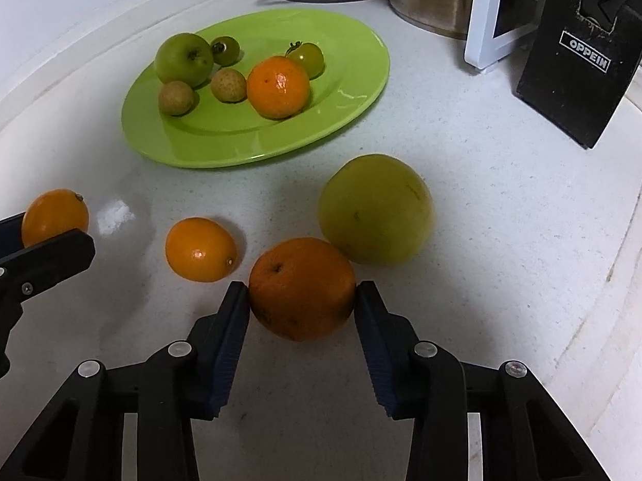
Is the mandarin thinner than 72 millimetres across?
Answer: Yes
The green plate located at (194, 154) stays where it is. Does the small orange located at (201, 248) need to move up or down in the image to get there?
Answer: Up
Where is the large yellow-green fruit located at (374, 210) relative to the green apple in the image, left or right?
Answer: Right
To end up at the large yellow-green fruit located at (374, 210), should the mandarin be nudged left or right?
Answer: Right
